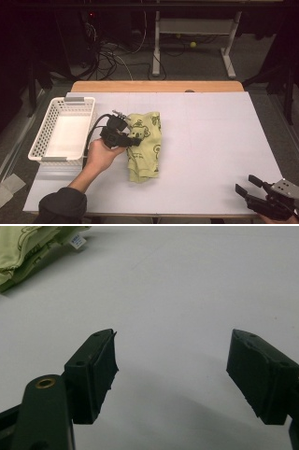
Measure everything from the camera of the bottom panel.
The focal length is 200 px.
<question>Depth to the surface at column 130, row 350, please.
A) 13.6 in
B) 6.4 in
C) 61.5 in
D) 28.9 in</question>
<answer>B) 6.4 in</answer>
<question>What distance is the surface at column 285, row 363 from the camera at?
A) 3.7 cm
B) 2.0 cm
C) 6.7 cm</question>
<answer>C) 6.7 cm</answer>
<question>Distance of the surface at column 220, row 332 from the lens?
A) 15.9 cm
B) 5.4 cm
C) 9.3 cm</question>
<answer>A) 15.9 cm</answer>
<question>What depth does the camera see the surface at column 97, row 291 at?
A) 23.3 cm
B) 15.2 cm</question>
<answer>A) 23.3 cm</answer>
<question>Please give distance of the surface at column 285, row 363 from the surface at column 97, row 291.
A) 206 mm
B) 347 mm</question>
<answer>A) 206 mm</answer>
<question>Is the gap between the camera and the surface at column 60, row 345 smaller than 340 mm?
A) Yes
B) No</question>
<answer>A) Yes</answer>
